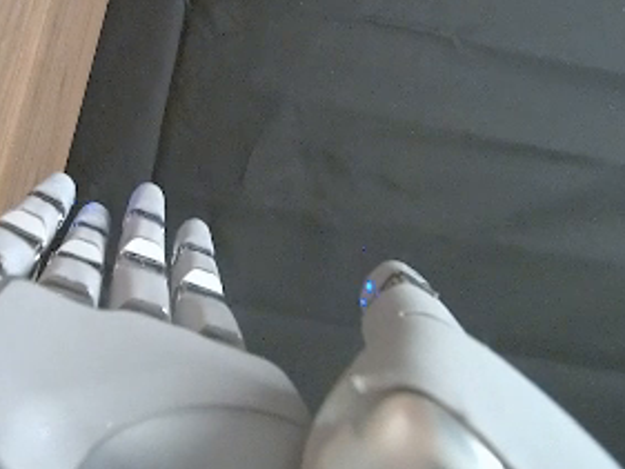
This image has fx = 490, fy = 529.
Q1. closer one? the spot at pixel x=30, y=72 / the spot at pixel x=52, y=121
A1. spot at pixel x=30, y=72

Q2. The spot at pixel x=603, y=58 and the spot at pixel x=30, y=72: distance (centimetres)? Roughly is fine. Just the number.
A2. 55

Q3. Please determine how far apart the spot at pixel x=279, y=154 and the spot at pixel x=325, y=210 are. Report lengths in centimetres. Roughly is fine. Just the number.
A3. 7

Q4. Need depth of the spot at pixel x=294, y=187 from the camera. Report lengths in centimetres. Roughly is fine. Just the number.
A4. 50

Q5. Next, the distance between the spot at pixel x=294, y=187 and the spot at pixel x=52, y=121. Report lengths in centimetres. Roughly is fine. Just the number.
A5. 24

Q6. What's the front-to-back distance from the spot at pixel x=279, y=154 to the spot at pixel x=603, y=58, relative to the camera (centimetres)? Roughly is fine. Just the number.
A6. 8

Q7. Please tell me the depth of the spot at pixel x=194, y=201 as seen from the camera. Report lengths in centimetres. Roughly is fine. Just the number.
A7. 48

